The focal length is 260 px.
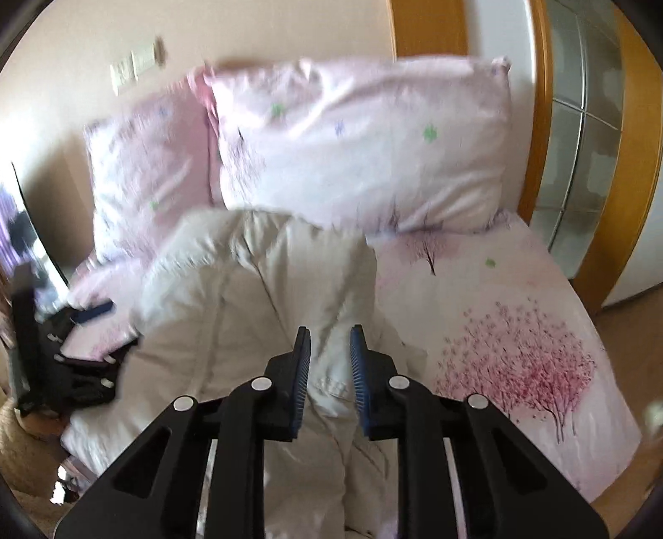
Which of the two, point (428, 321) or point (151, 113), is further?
point (151, 113)

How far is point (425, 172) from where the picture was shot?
33.8 centimetres

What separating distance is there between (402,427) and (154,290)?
0.225 m

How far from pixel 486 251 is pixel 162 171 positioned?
64.1cm

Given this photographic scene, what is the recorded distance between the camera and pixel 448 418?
0.063m

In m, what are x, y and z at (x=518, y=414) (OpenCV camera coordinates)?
(0.194, 0.150, 0.185)

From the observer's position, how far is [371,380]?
80 millimetres

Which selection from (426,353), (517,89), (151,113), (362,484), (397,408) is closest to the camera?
(397,408)

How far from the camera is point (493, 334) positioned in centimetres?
26.6

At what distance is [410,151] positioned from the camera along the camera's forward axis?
32.4 cm

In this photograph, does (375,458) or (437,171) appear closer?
(375,458)

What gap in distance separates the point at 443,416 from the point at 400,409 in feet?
0.045

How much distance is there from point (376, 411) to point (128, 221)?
633 millimetres

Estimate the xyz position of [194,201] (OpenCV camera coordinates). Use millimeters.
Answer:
(-288, -142, 476)

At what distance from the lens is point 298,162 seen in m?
0.376

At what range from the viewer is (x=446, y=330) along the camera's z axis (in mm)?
283

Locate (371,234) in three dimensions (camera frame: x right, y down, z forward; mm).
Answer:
(68, -60, 434)

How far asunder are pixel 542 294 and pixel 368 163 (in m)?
0.329

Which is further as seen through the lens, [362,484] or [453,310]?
[453,310]

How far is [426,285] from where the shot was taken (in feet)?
1.129

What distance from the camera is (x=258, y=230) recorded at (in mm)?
207

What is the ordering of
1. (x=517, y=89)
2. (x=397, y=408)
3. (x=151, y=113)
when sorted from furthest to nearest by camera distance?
(x=151, y=113) > (x=517, y=89) > (x=397, y=408)

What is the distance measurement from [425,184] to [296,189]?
200mm
